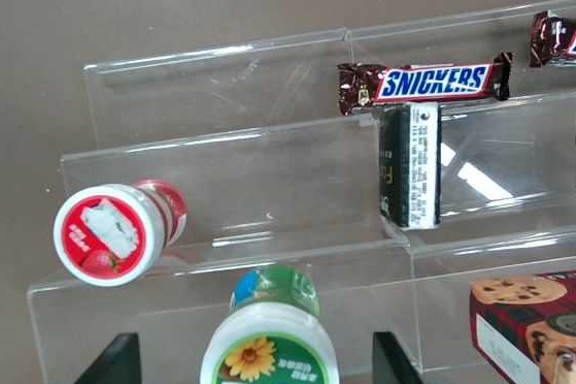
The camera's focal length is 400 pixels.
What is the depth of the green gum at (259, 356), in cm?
15.5
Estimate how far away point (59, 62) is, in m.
0.365
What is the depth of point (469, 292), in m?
0.236
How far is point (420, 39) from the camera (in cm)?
36.2
